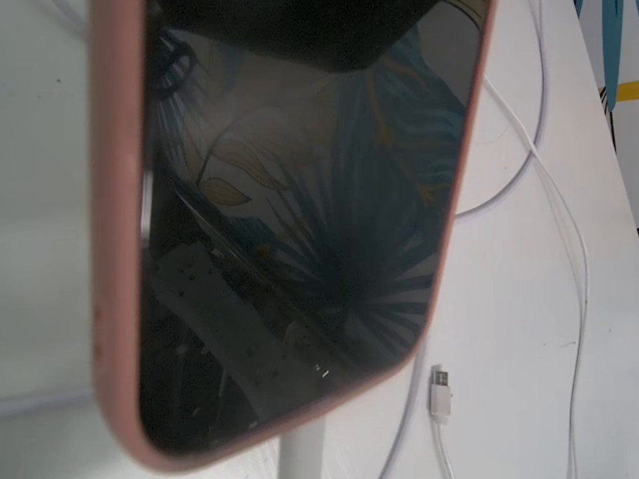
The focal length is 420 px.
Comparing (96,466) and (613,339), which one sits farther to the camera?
(613,339)

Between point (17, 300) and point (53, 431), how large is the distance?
0.135 feet

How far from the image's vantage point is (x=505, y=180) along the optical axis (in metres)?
0.296

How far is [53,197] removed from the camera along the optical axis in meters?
0.139

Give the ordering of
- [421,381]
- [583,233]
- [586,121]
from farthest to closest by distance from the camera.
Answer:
[586,121] > [583,233] > [421,381]

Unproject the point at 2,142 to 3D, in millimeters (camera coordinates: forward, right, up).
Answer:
(133, -104, 29)

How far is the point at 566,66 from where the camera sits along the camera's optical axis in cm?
37.4

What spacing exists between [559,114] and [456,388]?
9.32 inches

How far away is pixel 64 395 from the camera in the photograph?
129 millimetres

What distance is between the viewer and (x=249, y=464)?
0.525ft

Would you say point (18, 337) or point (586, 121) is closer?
point (18, 337)

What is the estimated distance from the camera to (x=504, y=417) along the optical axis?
0.254 m

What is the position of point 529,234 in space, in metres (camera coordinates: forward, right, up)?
(0.302, 0.145, 0.002)

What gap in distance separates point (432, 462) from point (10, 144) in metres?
0.227

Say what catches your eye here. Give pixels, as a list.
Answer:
- phone (300, 191)

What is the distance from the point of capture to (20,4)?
0.144 metres

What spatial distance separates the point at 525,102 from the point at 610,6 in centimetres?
18.8

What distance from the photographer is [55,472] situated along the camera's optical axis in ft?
0.406
